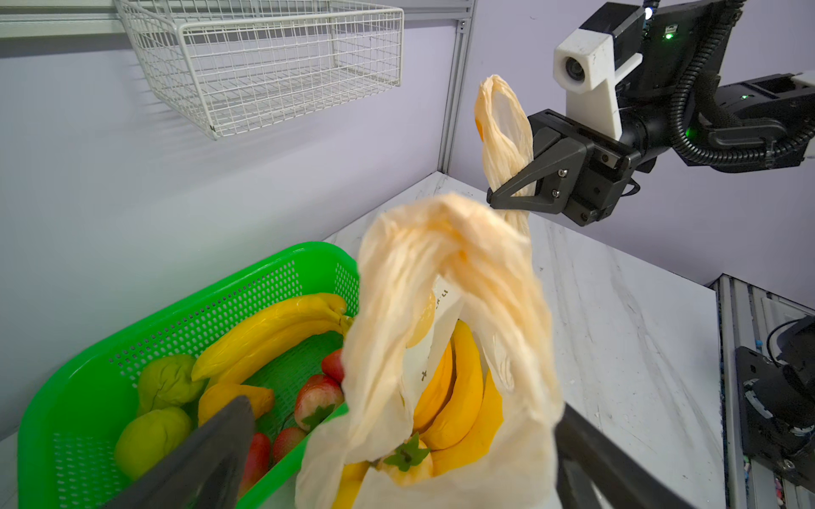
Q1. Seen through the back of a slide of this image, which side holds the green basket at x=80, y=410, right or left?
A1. Right

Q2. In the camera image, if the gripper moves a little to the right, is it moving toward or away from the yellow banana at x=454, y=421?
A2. Toward

